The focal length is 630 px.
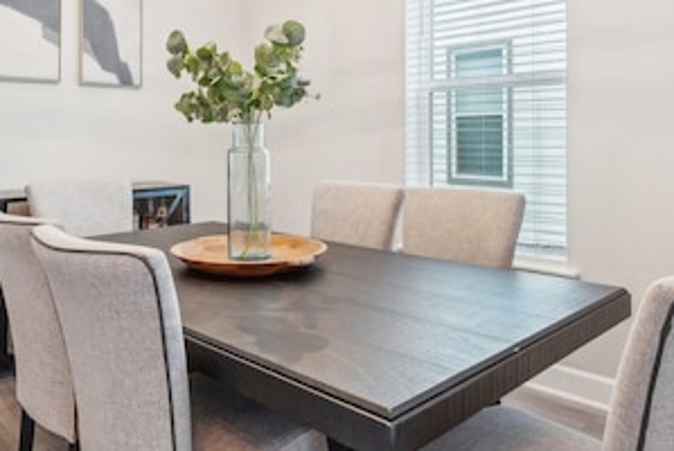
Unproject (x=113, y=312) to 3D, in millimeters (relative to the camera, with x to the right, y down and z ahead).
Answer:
(-426, 159, 1200)

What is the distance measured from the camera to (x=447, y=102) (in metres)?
3.24

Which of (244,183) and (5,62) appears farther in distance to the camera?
(5,62)

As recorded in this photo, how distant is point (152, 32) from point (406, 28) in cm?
157

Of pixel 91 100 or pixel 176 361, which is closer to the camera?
pixel 176 361

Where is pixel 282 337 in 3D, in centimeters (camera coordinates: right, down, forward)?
(-12, 23, 137)

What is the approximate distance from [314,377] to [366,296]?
535 millimetres

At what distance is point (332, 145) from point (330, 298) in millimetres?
2187

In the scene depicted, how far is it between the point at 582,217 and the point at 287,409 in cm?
204

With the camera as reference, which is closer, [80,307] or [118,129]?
[80,307]

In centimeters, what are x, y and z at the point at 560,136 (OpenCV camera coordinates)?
(100, -41, 286)

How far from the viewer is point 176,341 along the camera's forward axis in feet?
4.00

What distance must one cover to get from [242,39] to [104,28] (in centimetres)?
103

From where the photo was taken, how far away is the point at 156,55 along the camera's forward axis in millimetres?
3724

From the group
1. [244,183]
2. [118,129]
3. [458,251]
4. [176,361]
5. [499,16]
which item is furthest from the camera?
[118,129]

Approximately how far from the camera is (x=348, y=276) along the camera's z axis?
189 cm

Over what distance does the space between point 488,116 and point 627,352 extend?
226 centimetres

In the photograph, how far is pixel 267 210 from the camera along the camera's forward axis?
1.90m

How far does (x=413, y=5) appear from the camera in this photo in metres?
3.26

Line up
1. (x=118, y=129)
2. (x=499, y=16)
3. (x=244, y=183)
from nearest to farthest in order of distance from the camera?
(x=244, y=183) < (x=499, y=16) < (x=118, y=129)

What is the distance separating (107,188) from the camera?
2697 millimetres

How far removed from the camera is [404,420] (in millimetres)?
1038

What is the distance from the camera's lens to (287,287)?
1.77 meters
